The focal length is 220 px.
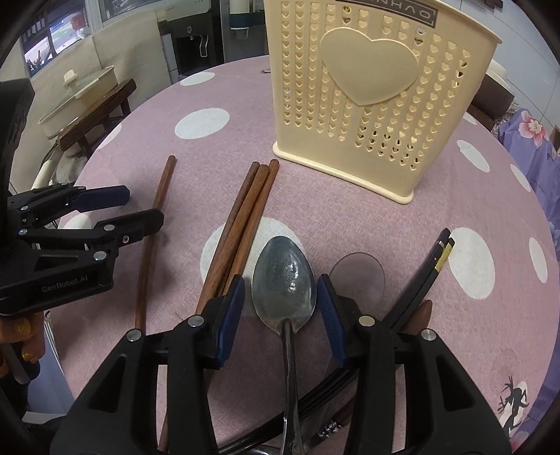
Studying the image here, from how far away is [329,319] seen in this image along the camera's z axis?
0.291 ft

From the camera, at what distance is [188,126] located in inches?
8.75

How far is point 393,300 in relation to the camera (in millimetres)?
121

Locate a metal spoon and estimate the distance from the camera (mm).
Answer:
(284,277), 116 mm

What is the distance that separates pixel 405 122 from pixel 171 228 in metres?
0.180

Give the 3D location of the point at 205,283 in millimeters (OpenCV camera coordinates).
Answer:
(-47, 35, 127)

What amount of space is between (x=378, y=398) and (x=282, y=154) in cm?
18.3

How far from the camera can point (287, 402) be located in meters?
0.082

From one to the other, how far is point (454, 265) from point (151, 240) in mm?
239

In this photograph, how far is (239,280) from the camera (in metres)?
0.110

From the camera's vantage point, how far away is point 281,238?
0.132 metres

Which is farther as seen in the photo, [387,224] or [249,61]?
[249,61]

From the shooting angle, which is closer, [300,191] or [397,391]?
[397,391]

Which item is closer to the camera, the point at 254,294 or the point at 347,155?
the point at 254,294

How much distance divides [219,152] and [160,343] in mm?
173

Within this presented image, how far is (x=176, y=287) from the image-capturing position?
0.126 m

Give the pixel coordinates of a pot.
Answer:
(80, 95)

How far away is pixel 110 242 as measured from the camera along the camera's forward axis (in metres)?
0.092

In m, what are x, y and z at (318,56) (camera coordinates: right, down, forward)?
(0.023, -0.102, 0.098)
